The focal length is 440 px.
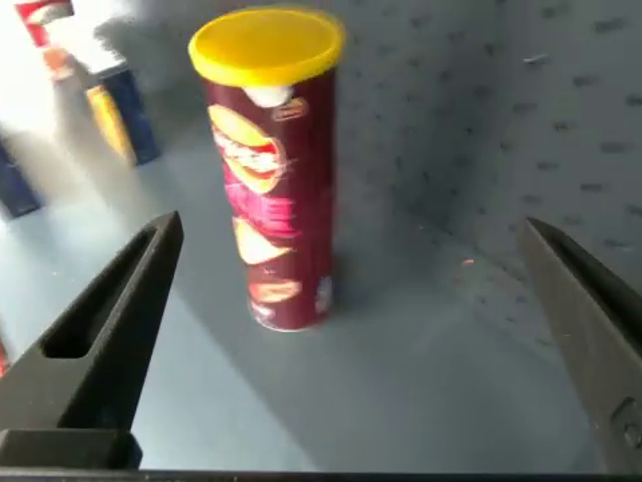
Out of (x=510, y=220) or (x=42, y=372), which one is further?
(x=510, y=220)

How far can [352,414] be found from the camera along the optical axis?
30.5 centimetres

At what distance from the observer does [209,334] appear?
1.148 ft

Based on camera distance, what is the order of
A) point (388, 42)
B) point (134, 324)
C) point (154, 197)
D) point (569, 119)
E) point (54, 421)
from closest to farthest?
point (54, 421) < point (134, 324) < point (569, 119) < point (388, 42) < point (154, 197)

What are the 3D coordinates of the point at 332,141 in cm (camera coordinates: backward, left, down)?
(-23.7, -0.6, -5.4)

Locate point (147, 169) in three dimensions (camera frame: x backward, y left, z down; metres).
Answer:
(-0.481, 0.190, -0.079)

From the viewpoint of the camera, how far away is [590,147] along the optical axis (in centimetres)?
23.4

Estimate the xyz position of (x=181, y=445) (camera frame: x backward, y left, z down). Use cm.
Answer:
(-29.5, 9.4, 13.7)

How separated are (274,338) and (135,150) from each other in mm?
266

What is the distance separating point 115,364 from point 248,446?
0.240 metres

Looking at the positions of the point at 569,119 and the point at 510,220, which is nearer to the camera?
the point at 569,119

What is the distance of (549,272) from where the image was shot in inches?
4.13

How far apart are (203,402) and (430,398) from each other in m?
0.161

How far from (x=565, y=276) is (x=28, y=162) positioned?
56.2 cm

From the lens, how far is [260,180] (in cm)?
23.7

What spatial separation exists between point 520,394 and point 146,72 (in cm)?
57.8

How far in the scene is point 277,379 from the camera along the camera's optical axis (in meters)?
0.324

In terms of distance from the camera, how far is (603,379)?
8.5 cm

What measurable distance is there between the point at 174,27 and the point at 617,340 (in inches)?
22.87

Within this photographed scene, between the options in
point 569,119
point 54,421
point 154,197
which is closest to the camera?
point 54,421

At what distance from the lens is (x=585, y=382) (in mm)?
92

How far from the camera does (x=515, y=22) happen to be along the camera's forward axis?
22.9 centimetres

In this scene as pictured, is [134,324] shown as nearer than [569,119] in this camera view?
Yes
